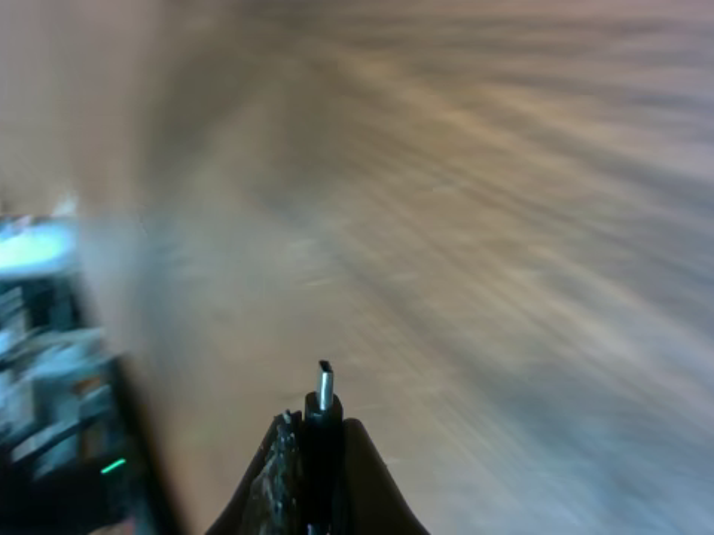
Comparing the spot at pixel (357,195) and the spot at pixel (301,85), the more distant object is the spot at pixel (301,85).
The depth of the spot at pixel (43,491) exceeds that of the spot at pixel (687,372) by 10 in.
The distance from the camera to the spot at pixel (210,360) is 14 in.
The distance between the lens and the spot at pixel (701,79) is 4 in.
The camera's distance to the spot at pixel (519,485) comes out to 6 in.
The spot at pixel (210,360) lies at a distance from the spot at pixel (701,79) of about 13 in.
